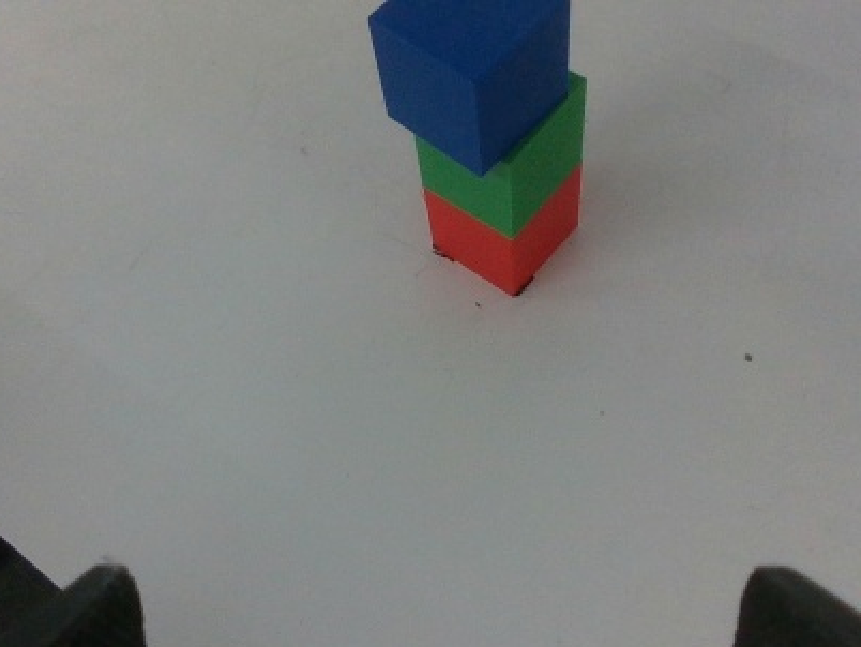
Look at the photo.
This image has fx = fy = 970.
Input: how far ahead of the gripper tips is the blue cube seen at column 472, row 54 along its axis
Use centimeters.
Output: about 25 cm
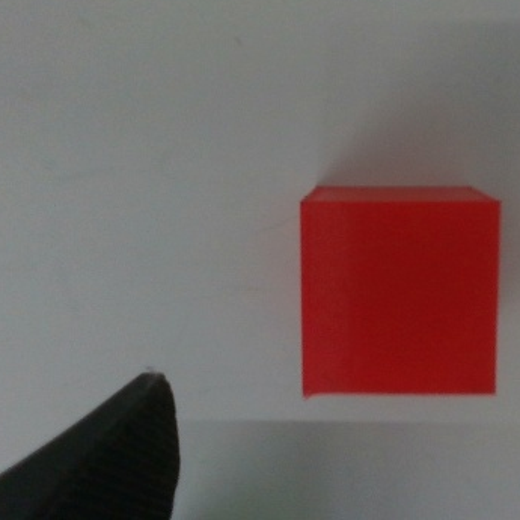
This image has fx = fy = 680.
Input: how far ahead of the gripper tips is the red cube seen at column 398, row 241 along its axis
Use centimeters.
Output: about 6 cm
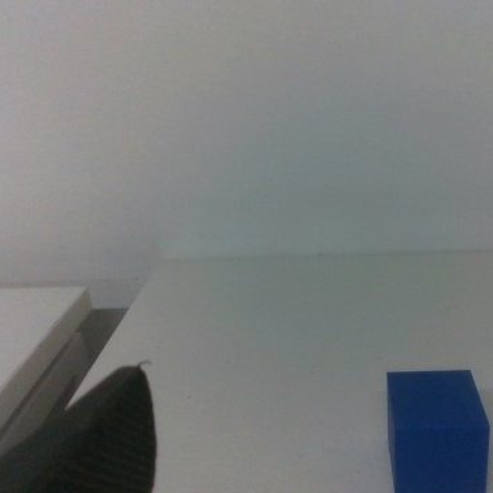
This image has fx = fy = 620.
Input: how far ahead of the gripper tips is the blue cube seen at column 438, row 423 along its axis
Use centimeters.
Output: about 16 cm
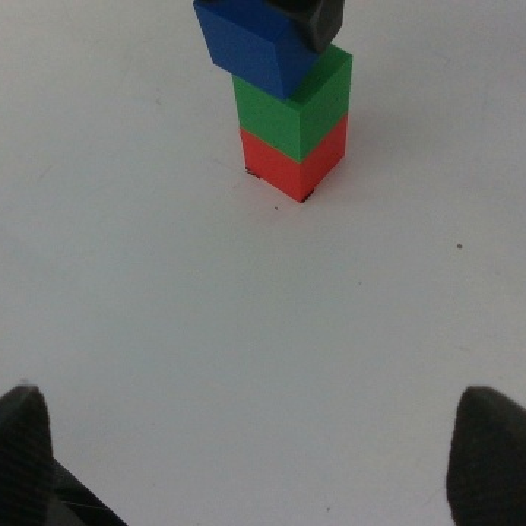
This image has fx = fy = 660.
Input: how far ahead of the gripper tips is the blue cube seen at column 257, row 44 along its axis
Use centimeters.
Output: about 24 cm
